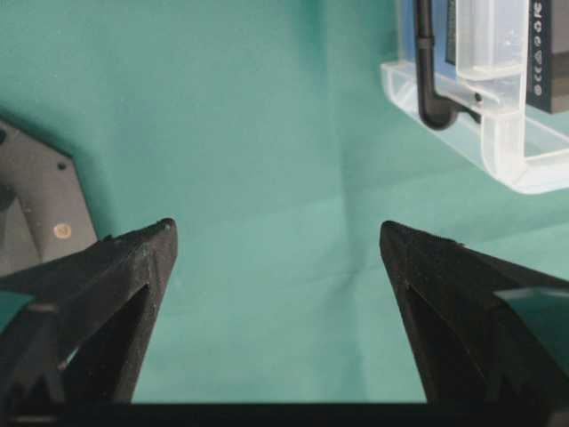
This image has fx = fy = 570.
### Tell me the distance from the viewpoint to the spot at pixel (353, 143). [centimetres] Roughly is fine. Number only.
41

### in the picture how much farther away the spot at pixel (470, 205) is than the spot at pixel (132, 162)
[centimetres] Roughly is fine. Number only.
7

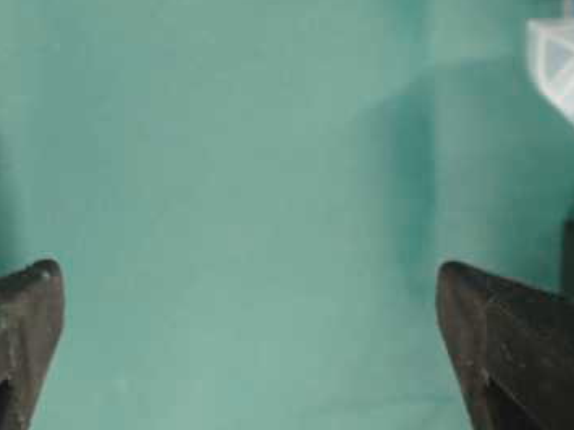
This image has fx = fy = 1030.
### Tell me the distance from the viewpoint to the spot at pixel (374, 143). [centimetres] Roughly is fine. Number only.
40

